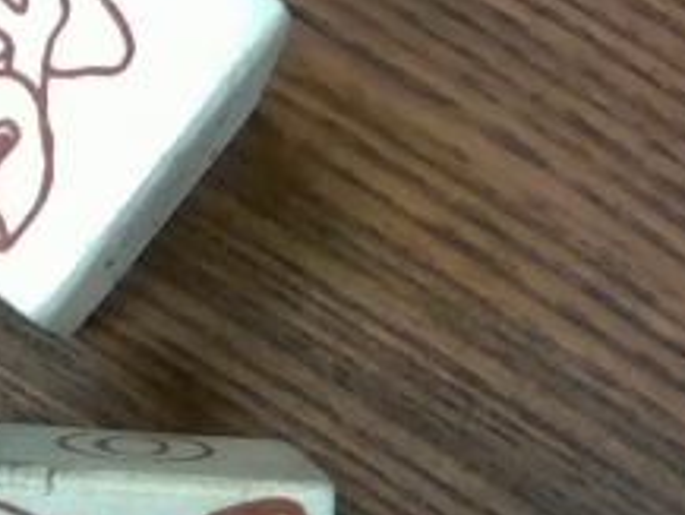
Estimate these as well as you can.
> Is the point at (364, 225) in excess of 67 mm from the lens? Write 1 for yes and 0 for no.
1
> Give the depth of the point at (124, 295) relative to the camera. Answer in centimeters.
~10.4 cm
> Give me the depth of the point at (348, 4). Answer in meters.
~0.111 m
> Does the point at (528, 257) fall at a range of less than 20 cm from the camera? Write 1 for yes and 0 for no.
1
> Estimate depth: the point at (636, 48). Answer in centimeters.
~11.6 cm
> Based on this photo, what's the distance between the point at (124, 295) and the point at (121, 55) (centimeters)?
~3.4 cm
